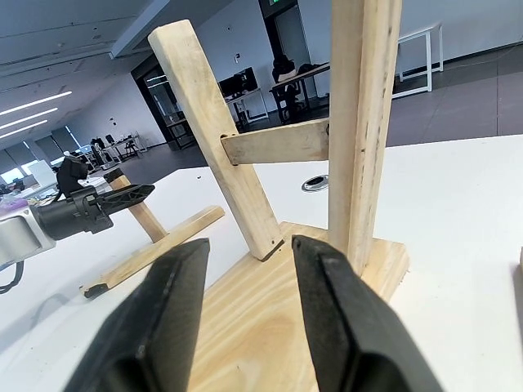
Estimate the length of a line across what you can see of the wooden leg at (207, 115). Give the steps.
Physical span ≈ 21.3 cm
Endpoints: (167, 25), (269, 253)
Span in pixels = √((269 - 167)² + (253 - 25)²) = 250 px
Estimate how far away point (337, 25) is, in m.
0.116
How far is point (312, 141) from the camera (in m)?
0.168
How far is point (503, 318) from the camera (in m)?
0.157
